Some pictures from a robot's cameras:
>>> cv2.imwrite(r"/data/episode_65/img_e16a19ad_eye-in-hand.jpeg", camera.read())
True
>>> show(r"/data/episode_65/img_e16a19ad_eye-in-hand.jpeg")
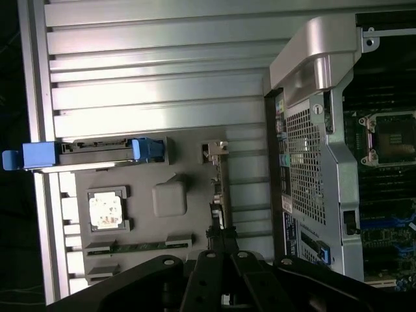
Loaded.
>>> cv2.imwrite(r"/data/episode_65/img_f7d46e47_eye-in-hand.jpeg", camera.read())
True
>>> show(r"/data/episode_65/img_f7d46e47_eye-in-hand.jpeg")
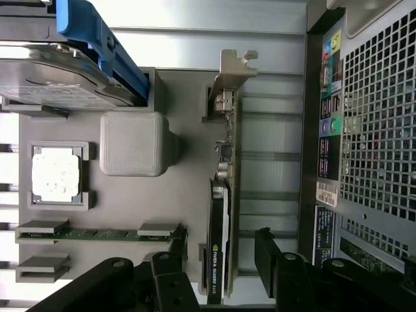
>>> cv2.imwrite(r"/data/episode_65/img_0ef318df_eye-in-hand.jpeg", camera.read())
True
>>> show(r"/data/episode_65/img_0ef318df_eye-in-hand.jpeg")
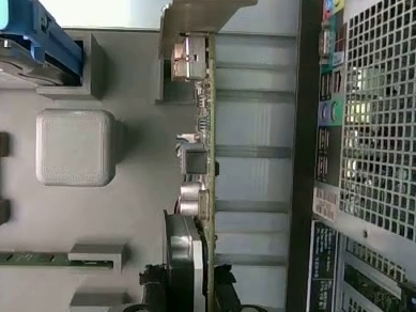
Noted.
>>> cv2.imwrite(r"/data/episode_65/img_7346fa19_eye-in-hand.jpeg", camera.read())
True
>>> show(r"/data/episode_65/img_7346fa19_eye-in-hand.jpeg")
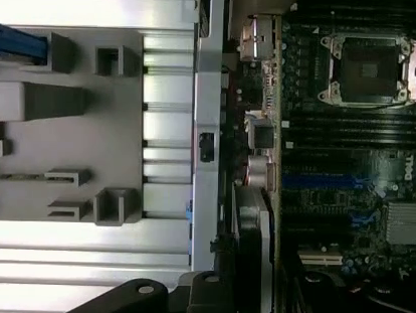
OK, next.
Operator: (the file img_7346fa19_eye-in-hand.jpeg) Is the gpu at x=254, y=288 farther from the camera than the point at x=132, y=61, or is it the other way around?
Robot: point at x=132, y=61
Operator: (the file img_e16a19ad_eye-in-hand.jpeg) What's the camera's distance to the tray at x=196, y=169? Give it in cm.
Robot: 37.1
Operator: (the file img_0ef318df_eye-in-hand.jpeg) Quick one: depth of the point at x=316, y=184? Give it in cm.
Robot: 29.1
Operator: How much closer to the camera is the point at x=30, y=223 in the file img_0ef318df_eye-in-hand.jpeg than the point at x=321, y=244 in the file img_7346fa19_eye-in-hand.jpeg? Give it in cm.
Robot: 13.2
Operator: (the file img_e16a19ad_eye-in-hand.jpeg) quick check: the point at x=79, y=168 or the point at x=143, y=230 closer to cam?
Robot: point at x=79, y=168
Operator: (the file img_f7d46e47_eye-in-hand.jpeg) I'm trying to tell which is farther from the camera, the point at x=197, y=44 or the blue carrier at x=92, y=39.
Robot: point at x=197, y=44
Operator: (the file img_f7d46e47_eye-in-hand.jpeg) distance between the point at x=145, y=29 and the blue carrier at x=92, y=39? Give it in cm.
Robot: 17.4
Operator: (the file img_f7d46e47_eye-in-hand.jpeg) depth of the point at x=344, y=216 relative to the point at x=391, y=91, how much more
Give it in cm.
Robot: 4.3
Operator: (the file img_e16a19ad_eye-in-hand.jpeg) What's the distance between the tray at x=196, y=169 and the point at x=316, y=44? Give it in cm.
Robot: 22.3
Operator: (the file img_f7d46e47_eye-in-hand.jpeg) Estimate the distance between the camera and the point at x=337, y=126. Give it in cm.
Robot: 20.7
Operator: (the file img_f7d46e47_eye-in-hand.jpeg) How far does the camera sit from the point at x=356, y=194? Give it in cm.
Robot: 17.9
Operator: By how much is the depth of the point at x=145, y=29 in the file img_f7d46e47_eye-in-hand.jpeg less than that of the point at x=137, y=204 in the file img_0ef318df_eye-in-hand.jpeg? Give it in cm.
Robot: 4.5
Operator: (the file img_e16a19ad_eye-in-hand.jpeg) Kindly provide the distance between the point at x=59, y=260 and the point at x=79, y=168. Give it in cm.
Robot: 23.8
